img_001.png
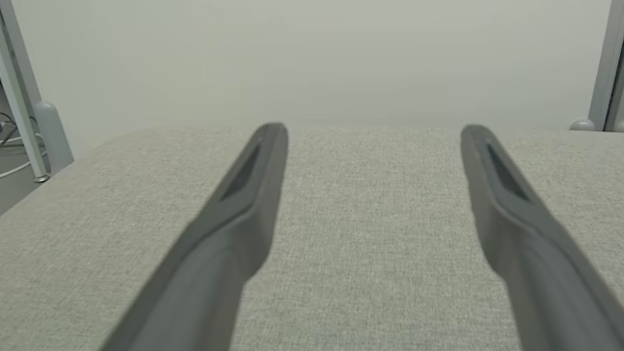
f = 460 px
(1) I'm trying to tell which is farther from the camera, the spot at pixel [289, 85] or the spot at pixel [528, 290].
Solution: The spot at pixel [289, 85] is deeper.
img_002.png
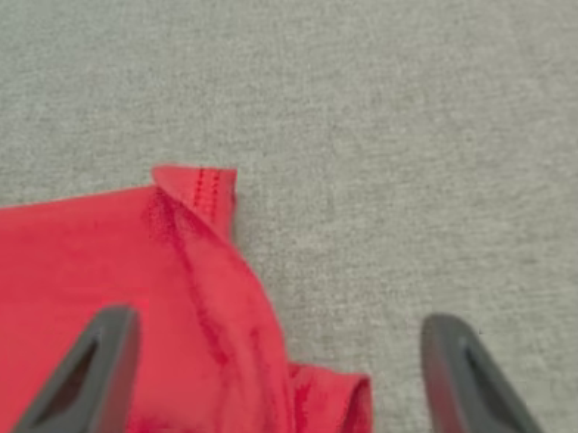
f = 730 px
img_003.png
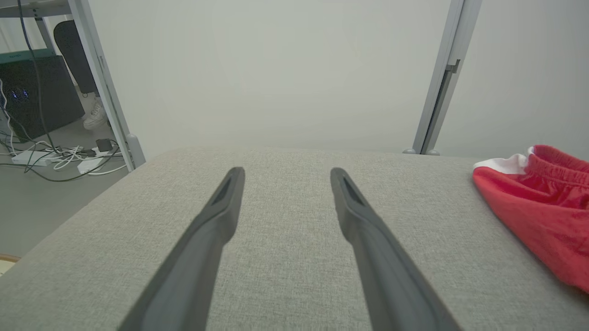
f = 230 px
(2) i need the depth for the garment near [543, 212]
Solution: The camera is 201 mm from the garment near [543, 212].
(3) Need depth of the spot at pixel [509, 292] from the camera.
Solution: Close to 180 mm.
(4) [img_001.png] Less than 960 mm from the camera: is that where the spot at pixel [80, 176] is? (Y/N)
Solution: Y
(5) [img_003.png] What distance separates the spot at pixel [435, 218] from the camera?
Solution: I'd say 254 mm.
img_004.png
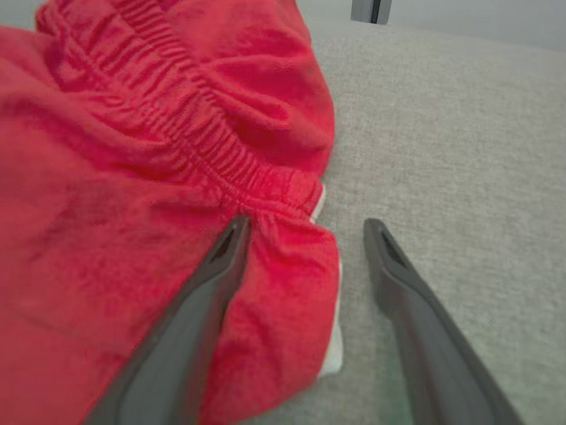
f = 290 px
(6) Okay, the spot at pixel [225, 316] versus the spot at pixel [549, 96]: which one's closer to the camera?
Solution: The spot at pixel [225, 316] sits closer.
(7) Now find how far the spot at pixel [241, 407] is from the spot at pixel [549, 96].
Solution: Roughly 219 mm in a straight line.
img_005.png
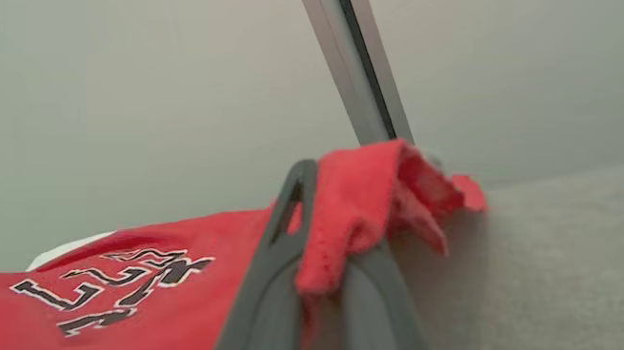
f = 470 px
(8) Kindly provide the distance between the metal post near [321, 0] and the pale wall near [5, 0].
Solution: roughly 382 mm
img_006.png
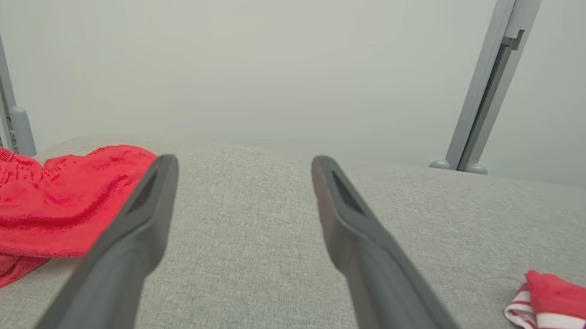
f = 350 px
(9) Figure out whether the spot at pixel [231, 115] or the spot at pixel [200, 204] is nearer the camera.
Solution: That's the spot at pixel [200, 204].
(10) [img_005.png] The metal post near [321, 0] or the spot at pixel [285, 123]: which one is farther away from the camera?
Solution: The more distant is the spot at pixel [285, 123].
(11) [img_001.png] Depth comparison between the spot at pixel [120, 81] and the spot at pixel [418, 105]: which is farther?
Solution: The spot at pixel [120, 81].
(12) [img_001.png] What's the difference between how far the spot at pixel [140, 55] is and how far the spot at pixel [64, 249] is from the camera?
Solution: The spot at pixel [140, 55] sits 458 mm further back.
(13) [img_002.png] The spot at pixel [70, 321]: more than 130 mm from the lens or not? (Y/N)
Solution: Y
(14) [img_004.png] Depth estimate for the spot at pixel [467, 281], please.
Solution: It's 89 mm away.
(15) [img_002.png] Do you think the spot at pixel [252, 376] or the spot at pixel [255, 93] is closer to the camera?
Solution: The spot at pixel [252, 376] is in front.
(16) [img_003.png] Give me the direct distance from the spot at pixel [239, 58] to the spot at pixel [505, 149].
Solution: Best guess: 828 mm.
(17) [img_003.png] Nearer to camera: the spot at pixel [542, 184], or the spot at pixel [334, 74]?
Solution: The spot at pixel [542, 184], it seems.
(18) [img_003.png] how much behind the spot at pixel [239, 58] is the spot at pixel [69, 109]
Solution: Something like 651 mm.
